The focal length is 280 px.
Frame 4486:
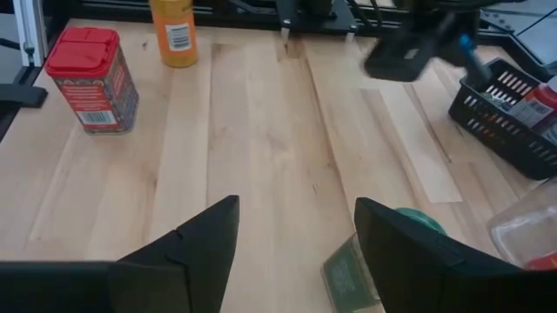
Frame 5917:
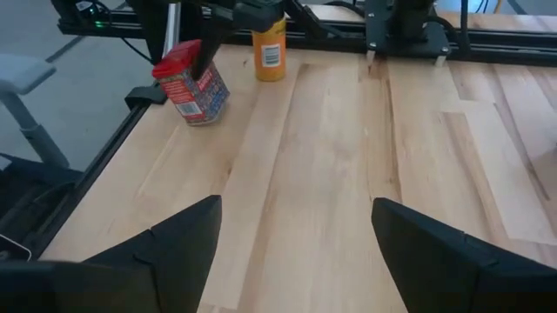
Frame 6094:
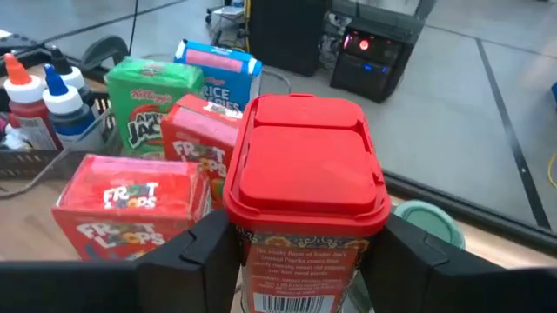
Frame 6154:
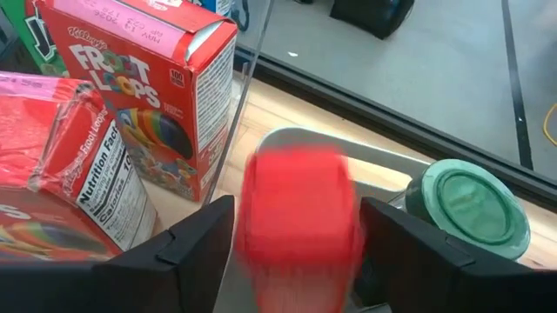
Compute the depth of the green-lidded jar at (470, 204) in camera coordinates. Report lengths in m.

0.116 m

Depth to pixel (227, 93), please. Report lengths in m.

0.152 m

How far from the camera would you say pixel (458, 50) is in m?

2.256 m

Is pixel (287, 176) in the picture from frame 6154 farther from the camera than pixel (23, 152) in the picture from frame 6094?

Nope

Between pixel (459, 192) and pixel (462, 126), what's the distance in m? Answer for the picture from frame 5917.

0.107 m

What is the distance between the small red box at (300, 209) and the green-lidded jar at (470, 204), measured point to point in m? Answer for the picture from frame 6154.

0.072 m

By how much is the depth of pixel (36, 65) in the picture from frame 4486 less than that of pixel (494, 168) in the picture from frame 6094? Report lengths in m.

1.580 m

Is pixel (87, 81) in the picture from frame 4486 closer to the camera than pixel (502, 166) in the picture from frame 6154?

Yep

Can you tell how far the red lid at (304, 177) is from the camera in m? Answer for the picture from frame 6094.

0.082 m

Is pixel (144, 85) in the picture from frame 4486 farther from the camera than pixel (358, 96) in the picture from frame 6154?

Yep

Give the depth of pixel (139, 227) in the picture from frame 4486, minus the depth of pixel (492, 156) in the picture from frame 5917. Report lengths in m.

-0.080 m

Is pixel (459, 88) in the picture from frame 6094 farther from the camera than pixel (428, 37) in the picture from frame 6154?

Yep

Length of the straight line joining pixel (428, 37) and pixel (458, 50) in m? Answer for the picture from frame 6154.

0.255 m

